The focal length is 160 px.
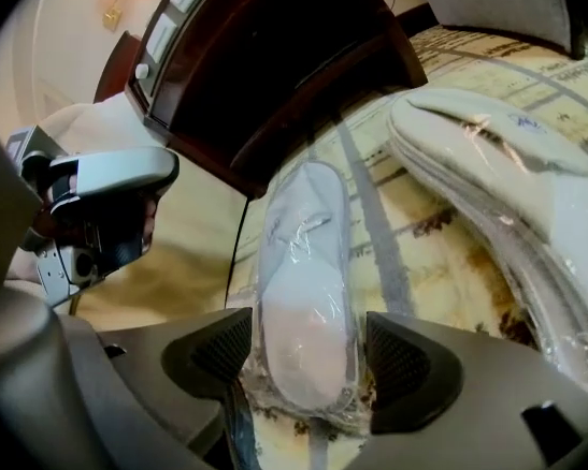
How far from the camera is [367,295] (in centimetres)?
13.6

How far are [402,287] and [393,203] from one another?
0.088 meters

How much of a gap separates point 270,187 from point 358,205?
31.3 cm

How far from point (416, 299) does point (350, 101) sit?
46.1 cm

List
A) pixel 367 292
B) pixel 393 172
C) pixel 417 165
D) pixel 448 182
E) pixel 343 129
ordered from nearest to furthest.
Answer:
1. pixel 448 182
2. pixel 417 165
3. pixel 367 292
4. pixel 393 172
5. pixel 343 129

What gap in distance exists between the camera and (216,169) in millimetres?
392

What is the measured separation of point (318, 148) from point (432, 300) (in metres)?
0.348

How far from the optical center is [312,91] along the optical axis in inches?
9.36

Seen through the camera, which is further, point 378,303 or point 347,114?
point 347,114

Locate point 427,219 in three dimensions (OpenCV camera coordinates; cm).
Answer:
(12.0, -1.4, 11.9)

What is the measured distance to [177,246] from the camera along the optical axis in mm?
305

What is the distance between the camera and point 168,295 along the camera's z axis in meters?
0.259

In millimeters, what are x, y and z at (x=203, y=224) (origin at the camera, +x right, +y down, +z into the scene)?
(-216, -23, 366)

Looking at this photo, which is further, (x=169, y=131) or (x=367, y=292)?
(x=169, y=131)

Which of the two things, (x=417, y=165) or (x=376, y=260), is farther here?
(x=376, y=260)

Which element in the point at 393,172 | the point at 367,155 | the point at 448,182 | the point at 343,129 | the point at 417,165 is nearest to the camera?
the point at 448,182

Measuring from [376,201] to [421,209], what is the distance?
5.3 centimetres

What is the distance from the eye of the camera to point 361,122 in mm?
259

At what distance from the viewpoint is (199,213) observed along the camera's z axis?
0.366 metres

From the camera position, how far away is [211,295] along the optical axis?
1.059 ft

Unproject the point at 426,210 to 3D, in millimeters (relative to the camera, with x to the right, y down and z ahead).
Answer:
(122, -22, 122)

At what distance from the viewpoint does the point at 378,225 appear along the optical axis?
15.6 centimetres

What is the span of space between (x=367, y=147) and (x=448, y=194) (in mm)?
174
